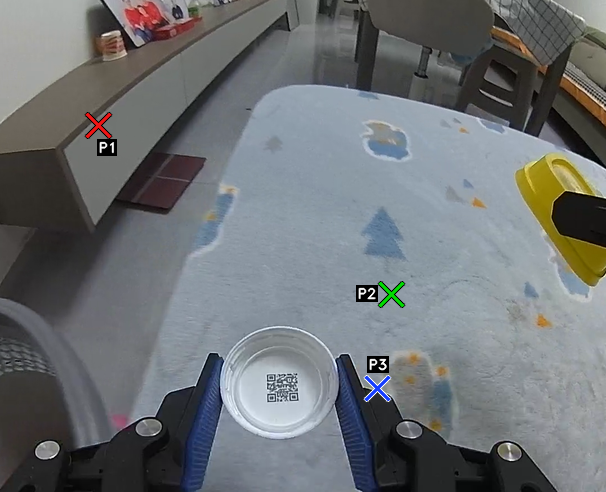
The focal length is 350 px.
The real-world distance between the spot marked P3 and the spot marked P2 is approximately 69mm.
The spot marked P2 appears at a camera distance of 229mm.
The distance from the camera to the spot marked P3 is 183mm.
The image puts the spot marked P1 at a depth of 539mm.
